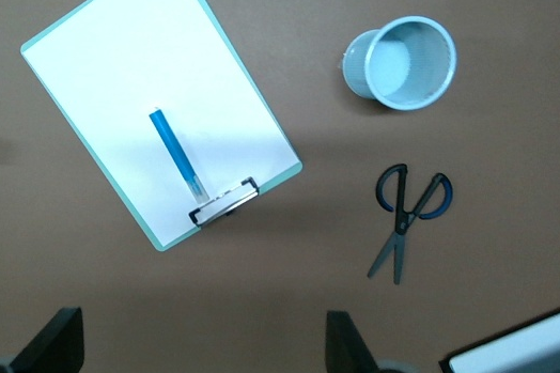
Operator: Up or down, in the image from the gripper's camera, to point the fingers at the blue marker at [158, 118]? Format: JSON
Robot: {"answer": "up"}
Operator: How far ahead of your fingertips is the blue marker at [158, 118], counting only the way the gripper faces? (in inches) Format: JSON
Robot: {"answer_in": 13.8}
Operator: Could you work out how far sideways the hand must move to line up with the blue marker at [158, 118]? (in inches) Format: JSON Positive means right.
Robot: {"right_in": -3.1}
